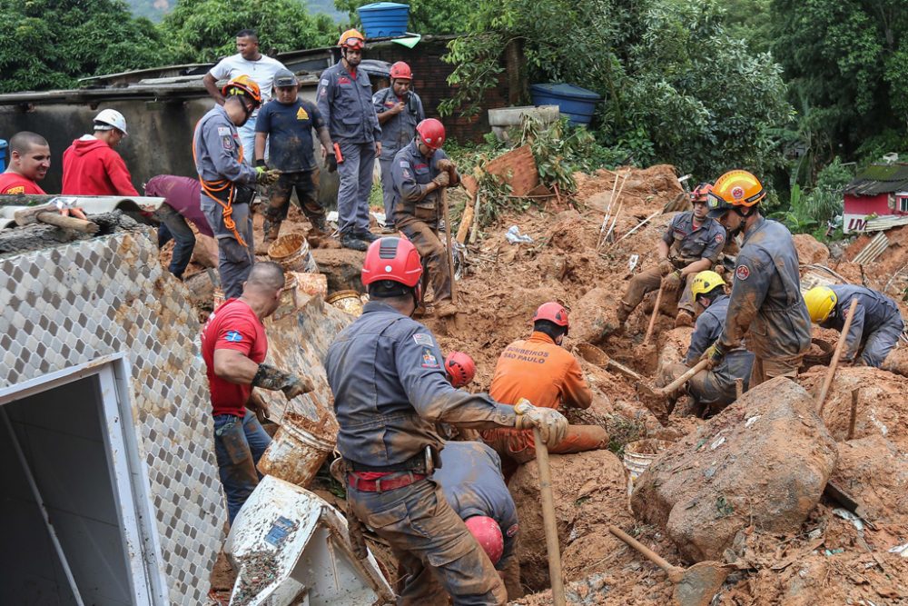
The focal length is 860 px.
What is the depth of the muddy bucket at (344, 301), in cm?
829.7
